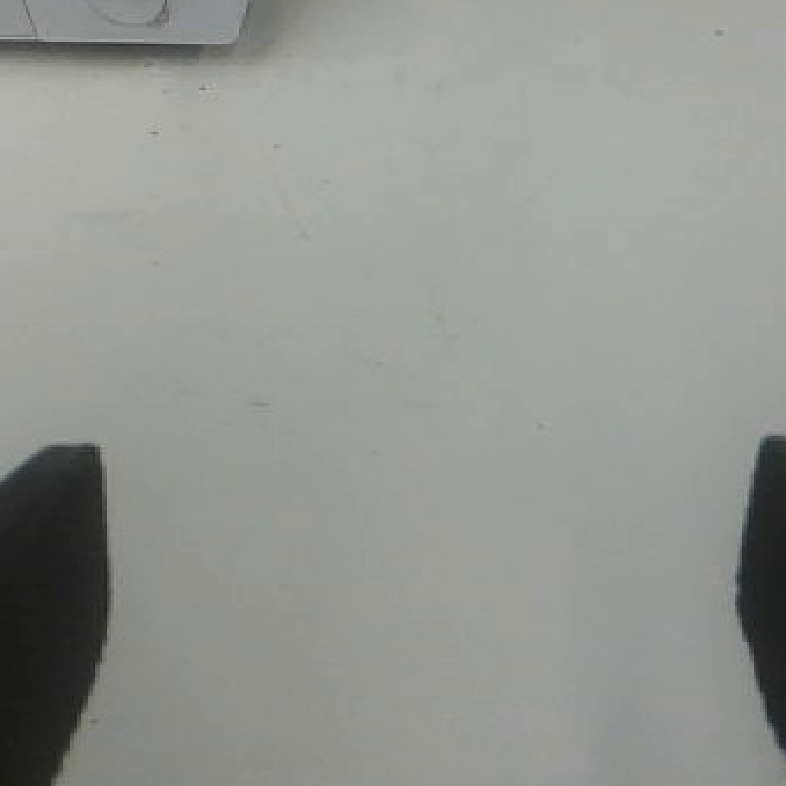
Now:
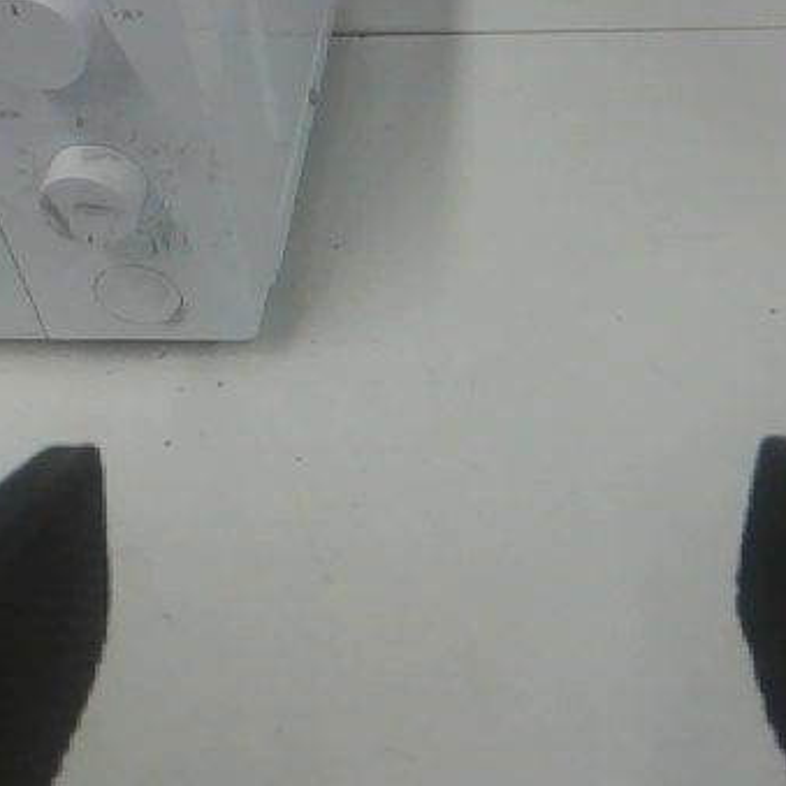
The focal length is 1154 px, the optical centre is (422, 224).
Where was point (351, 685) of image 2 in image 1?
[322, 319]
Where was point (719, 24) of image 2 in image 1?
out of view
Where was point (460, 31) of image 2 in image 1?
out of view
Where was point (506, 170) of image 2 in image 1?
out of view
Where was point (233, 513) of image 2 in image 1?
[214, 190]
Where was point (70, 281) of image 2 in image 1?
out of view
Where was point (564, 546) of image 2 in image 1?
[519, 216]
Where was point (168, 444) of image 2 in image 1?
[153, 136]
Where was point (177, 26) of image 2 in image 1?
out of view
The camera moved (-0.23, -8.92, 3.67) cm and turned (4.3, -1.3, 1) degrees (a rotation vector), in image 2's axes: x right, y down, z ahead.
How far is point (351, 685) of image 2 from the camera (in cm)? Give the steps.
In image 1: (322, 319)
Lens distortion: small
With the camera's turn undone = (322, 319) rotated by (-4.3, 1.3, -1) degrees = (350, 408)
Parallax in y = 408 - 685 = -277 px
Pixels from centre = 408 - 224 = 184 px
Depth = (focal length * move down - pixels from centre * move ahead) / parallax = (1154 * (-8.92) - 184 * 3.67) / (-277) = (-10293.68 - 675.28) / (-277) = -10968.96 / (-277) = 39.6 cm
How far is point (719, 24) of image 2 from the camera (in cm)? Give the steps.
In image 1: out of view, so can't triangulate
Estimated depth ≈ 66.3 cm
